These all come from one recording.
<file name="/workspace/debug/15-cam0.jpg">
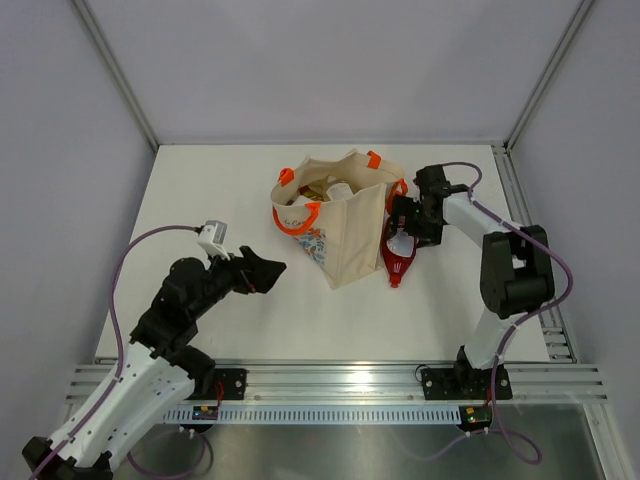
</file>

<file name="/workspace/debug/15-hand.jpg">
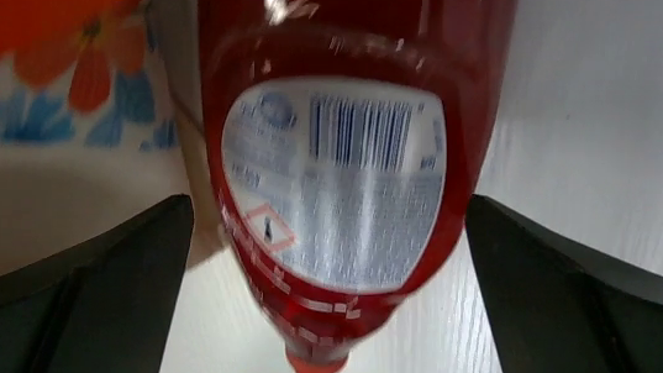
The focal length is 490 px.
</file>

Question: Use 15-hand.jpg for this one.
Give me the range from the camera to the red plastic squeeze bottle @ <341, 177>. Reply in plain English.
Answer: In camera coordinates, the red plastic squeeze bottle @ <341, 177> has a depth of 0.141 m.

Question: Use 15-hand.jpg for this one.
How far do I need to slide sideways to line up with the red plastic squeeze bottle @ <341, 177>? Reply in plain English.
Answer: To line the gripper up with the red plastic squeeze bottle @ <341, 177>, it needs to move 0.004 m right.

